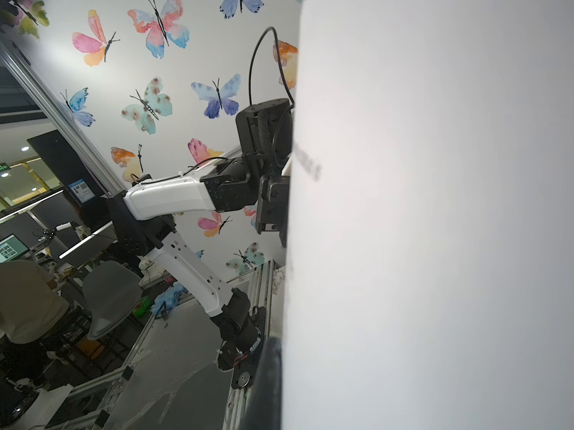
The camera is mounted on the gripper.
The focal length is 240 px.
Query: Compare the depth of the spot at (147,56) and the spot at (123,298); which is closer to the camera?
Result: Looks like the spot at (147,56).
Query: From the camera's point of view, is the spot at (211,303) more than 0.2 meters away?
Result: yes
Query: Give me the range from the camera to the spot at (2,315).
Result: It's about 1.589 meters away.
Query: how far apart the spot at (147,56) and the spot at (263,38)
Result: About 0.315 meters apart.
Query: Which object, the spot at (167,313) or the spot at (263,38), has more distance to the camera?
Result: It would be the spot at (167,313).
